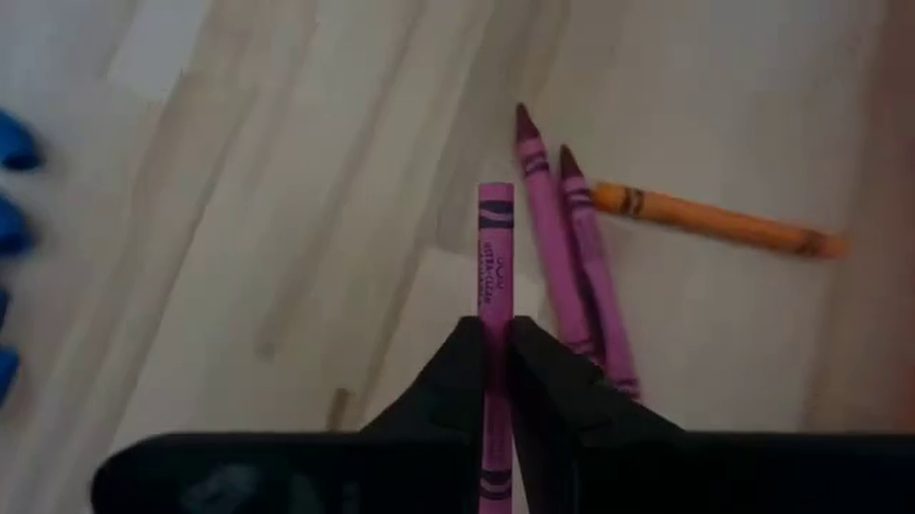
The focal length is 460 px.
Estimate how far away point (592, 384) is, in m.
0.072
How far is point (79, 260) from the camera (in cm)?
13.4
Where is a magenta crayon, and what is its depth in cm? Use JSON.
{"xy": [551, 233], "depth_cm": 13.9}
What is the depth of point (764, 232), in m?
0.146
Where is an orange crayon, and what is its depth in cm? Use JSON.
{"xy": [624, 200], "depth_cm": 14.4}
